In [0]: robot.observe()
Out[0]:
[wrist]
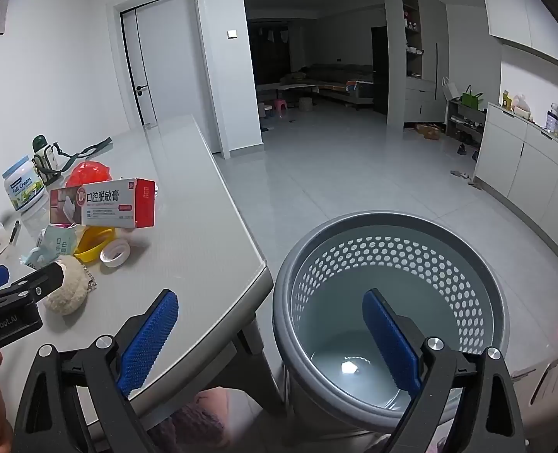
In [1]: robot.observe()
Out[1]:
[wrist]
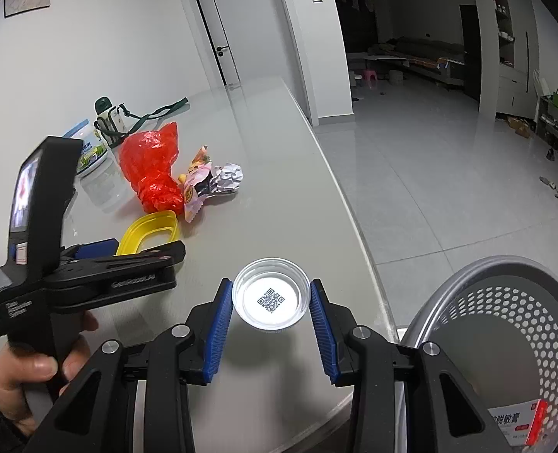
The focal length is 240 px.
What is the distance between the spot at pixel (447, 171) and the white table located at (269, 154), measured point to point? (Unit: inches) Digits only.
64.8

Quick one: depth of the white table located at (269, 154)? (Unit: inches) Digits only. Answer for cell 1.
12.6

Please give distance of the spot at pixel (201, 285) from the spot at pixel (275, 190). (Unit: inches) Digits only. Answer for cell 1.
5.0

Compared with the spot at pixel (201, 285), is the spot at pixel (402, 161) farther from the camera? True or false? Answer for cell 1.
True.

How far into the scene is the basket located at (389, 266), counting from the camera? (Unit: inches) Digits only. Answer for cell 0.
13.1

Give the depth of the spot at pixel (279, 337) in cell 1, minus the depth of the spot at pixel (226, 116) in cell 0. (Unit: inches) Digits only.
-80.4

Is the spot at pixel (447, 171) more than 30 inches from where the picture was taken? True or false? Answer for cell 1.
True.

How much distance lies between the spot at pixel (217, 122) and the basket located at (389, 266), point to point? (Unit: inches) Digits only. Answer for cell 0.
91.4

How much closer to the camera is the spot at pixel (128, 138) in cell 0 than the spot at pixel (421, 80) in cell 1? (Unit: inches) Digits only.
101.6

